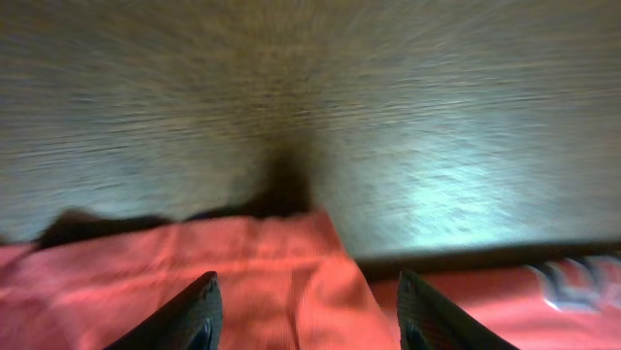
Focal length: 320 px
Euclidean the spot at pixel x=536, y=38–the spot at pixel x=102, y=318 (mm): 177
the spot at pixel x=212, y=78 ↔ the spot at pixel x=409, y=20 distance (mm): 60
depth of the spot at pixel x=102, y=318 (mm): 115
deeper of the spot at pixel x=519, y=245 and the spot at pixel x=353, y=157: spot at pixel x=519, y=245
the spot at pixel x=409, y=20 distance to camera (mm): 91
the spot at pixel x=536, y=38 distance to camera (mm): 97
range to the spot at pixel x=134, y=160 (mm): 101
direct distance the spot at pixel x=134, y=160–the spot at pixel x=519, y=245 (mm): 157
